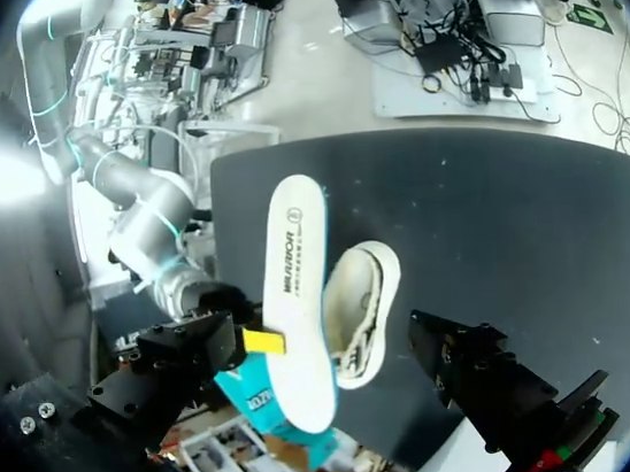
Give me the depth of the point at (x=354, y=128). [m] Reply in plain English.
Its depth is about 1.111 metres.
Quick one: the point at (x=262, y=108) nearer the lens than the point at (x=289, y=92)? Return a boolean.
false
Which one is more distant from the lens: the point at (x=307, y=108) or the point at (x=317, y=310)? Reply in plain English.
The point at (x=307, y=108) lies farther out.
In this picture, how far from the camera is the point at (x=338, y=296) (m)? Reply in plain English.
Around 0.321 metres.
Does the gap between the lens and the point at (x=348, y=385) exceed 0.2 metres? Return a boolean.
true
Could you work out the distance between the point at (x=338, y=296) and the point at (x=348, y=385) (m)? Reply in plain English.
Around 0.176 metres, point to point.
